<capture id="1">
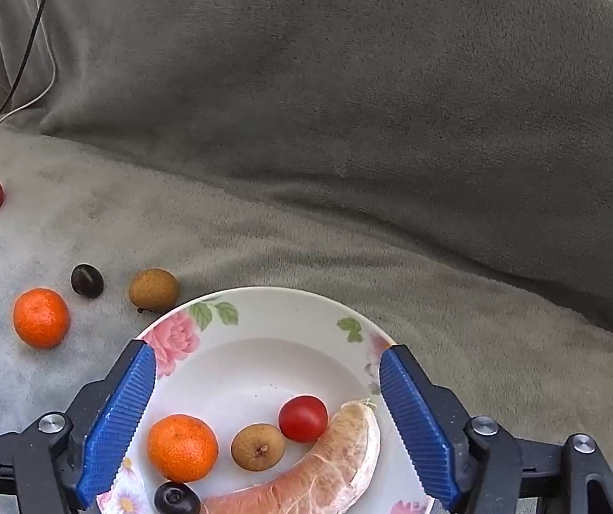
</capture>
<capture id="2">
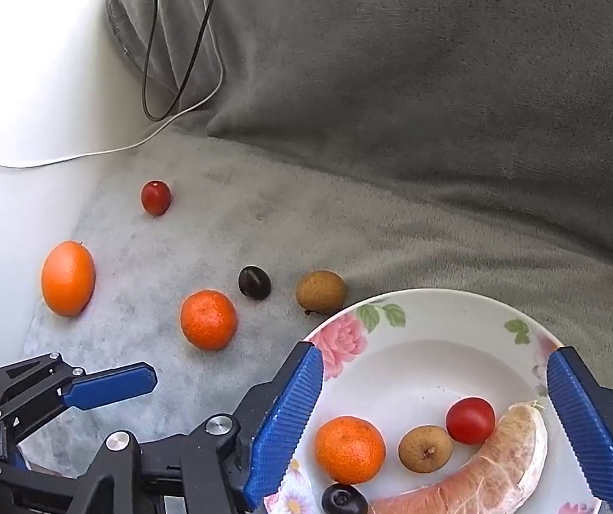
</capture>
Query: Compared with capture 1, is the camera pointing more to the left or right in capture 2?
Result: left
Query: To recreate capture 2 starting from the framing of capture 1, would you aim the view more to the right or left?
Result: left
